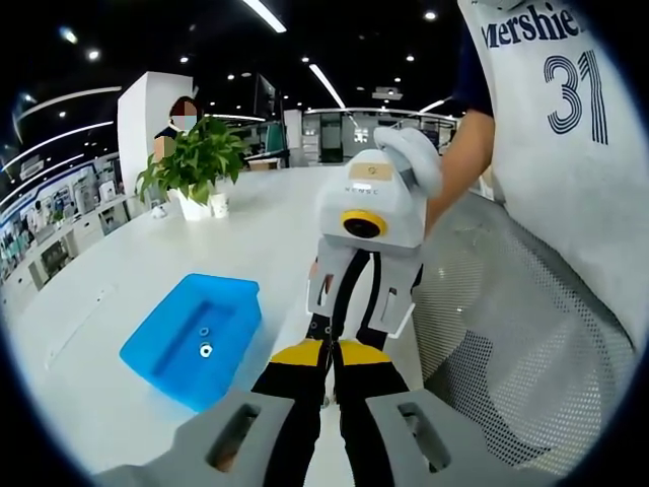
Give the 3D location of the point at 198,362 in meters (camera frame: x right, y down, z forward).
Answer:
(-0.150, 0.135, 0.186)

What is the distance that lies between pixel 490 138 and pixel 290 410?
0.33 metres

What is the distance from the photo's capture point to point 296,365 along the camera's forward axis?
8.2 cm

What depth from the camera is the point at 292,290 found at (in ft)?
1.04

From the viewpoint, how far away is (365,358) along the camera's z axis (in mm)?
89

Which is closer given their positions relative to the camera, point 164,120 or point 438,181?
point 438,181

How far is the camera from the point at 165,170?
0.49 meters

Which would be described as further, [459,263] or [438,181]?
[459,263]

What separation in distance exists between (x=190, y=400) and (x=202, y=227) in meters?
0.57

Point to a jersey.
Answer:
(567, 100)

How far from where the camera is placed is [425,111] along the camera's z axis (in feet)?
14.86

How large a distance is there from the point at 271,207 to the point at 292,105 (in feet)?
17.16

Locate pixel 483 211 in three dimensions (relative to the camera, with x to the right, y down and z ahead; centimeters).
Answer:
(20.7, -4.5, 23.1)

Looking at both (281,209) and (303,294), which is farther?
(281,209)

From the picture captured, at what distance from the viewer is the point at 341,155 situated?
515.6cm

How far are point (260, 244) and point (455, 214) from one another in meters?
0.39

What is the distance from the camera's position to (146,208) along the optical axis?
80.11 inches

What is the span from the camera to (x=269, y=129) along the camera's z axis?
1551mm
